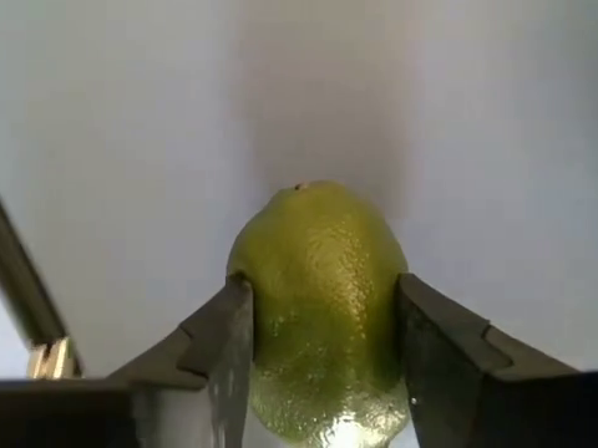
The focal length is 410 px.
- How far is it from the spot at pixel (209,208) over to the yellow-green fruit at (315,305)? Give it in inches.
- 2.8 inches
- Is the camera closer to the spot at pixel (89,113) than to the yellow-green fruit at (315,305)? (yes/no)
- No
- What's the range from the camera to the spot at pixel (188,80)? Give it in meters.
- 0.138 meters
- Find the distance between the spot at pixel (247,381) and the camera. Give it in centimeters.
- 8.3 centimeters
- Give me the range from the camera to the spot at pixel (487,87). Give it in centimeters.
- 12.3 centimeters
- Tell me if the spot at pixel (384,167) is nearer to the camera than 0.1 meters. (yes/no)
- No
